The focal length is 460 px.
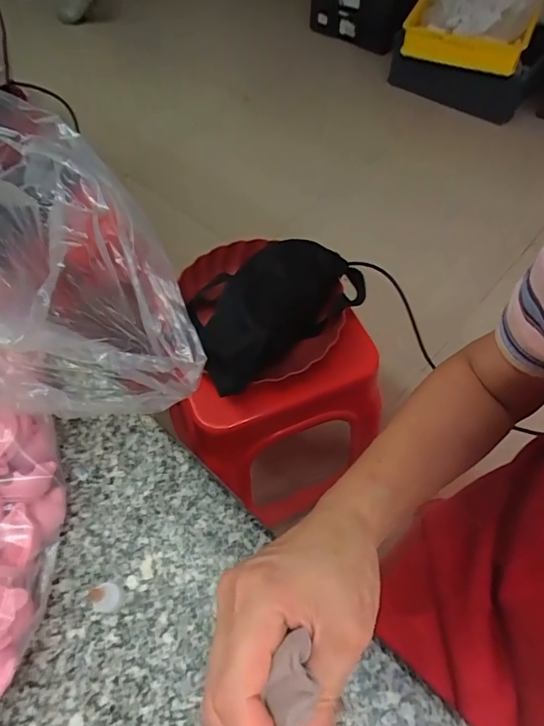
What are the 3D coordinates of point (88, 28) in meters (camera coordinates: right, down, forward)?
(-0.706, -1.281, 1.758)

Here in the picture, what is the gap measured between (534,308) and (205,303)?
47.2cm

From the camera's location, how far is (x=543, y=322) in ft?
0.915

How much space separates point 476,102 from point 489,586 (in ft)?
5.779

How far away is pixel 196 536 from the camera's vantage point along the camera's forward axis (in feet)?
0.951

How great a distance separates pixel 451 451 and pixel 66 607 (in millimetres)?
263

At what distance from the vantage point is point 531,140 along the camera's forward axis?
5.620 feet

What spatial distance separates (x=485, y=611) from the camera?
33.7cm

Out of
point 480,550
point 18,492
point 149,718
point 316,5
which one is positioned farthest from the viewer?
point 316,5

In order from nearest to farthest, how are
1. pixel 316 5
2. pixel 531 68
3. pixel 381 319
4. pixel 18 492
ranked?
pixel 18 492
pixel 381 319
pixel 531 68
pixel 316 5

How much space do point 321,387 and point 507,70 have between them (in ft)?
5.174

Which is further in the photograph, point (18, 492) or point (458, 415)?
point (458, 415)

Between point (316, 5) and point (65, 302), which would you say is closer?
point (65, 302)

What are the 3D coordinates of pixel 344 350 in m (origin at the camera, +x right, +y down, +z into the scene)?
(0.099, -0.017, 0.626)

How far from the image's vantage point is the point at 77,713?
0.804 feet

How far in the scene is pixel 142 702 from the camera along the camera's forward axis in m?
0.247

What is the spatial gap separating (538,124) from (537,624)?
192.7 centimetres

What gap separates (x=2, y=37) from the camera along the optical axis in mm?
795

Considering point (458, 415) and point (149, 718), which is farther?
point (458, 415)

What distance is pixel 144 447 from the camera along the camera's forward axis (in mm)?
321

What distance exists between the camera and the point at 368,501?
0.247 metres

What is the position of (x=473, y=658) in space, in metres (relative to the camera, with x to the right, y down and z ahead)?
(0.143, 0.210, 0.326)

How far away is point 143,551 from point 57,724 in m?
0.092
